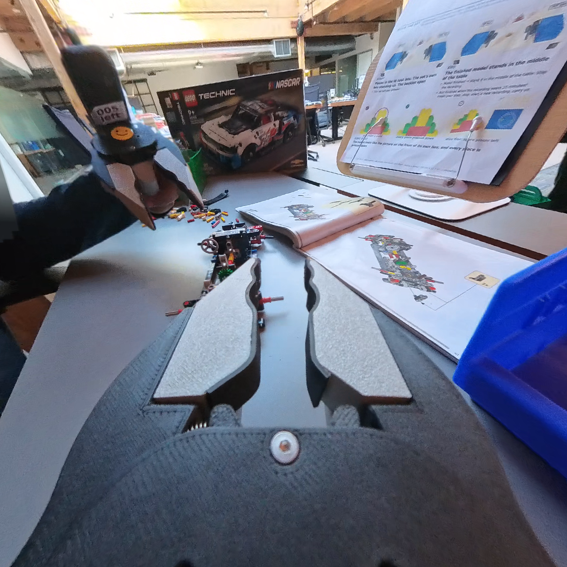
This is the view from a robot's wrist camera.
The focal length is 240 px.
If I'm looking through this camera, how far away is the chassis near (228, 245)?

0.350 m

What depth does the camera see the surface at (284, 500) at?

0.043 m

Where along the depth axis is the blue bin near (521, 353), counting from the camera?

0.182 m

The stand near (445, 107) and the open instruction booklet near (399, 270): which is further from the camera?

the stand

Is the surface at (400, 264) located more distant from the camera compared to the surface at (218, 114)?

no

